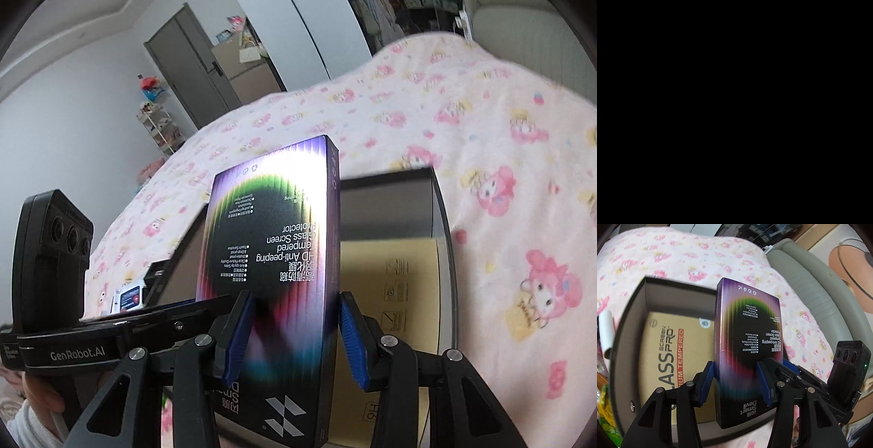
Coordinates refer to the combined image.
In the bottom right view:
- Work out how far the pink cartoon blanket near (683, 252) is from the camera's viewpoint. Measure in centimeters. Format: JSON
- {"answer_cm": 32.1}
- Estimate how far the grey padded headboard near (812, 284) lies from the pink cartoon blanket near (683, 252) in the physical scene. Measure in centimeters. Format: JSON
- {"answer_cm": 87.3}
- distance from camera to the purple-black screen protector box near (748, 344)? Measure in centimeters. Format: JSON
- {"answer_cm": 11.3}
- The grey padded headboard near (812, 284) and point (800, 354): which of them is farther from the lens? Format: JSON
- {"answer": "grey padded headboard near (812, 284)"}
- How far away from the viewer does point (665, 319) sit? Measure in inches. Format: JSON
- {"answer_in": 6.2}
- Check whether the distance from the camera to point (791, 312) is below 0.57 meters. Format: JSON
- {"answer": true}
